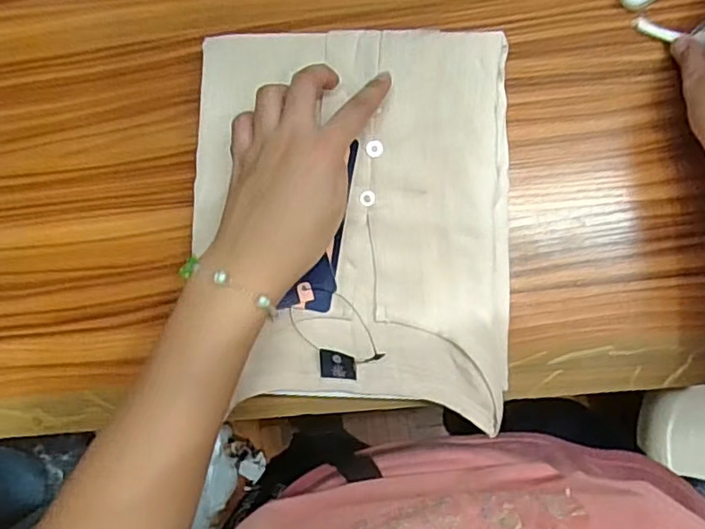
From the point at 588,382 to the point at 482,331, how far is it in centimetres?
9.1

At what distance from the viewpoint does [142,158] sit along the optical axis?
46.2cm

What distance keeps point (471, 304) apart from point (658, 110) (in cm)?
19.6

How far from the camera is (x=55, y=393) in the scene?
466mm

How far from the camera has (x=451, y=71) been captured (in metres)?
0.41

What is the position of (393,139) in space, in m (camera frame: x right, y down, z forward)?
(0.028, -0.084, 0.407)

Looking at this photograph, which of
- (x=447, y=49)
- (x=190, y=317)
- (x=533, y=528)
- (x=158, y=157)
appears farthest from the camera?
(x=158, y=157)

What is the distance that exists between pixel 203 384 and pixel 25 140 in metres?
0.29

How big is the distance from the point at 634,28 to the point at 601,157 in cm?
9.5

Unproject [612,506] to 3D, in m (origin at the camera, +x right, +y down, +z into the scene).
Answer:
(0.098, 0.091, 0.228)

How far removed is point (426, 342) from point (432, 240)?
0.228ft

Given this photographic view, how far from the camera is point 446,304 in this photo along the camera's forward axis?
0.41m

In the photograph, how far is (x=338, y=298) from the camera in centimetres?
41.2

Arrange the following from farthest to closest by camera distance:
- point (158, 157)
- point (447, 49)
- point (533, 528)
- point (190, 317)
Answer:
point (158, 157) → point (447, 49) → point (190, 317) → point (533, 528)

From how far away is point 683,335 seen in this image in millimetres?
425

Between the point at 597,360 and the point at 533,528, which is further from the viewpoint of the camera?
the point at 597,360

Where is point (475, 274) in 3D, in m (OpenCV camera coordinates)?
(0.082, 0.007, 0.405)

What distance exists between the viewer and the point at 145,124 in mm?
463

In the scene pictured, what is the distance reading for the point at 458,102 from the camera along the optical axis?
40.7 centimetres

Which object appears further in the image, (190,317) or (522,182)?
(522,182)

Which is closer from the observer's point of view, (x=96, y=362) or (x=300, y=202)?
(x=300, y=202)

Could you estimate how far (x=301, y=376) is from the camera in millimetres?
418

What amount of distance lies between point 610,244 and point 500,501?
24.9cm
